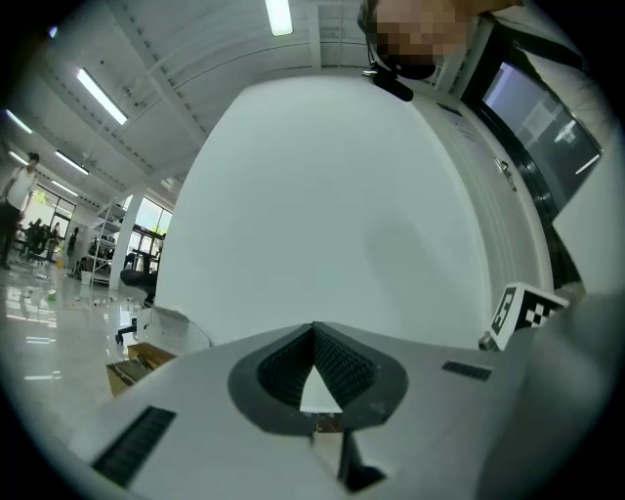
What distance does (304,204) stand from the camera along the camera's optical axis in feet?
1.650

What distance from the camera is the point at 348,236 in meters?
0.457

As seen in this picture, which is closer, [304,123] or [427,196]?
[427,196]

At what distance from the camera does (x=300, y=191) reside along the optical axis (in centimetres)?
52.0

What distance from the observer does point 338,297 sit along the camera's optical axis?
412mm

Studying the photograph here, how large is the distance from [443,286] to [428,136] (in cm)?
85.7

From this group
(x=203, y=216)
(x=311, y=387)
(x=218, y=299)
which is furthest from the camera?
(x=203, y=216)

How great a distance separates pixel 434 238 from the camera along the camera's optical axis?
0.437 metres

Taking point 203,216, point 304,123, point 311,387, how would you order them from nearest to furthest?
point 311,387, point 203,216, point 304,123

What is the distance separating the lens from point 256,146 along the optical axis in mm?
627

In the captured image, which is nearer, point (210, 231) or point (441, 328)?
point (441, 328)

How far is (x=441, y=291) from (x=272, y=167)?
79.6 centimetres

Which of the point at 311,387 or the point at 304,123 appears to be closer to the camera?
the point at 311,387

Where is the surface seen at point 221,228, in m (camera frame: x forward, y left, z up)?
(0.510, 0.351, 0.084)

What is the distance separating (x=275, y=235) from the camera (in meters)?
0.479

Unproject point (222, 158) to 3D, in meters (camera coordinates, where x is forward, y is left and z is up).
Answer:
(0.633, 0.478, 0.483)

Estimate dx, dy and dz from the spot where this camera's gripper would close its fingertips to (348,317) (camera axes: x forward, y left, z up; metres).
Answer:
(0.283, -0.093, -0.142)

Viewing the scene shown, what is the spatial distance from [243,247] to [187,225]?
34.4 centimetres

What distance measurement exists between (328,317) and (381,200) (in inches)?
17.00

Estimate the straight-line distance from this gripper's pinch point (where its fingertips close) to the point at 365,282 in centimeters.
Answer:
34.3

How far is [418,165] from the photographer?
1.760 feet

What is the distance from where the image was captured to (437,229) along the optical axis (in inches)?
17.58

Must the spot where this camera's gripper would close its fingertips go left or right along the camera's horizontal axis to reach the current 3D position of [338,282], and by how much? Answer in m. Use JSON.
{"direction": "right", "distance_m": 0.067}

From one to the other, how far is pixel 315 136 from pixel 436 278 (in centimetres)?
78.9

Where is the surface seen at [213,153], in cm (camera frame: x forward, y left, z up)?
(66.3, 57.0, 55.3)

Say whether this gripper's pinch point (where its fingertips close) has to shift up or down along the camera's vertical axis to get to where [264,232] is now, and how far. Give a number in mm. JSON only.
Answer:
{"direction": "up", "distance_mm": 111}

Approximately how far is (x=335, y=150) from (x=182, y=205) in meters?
0.779
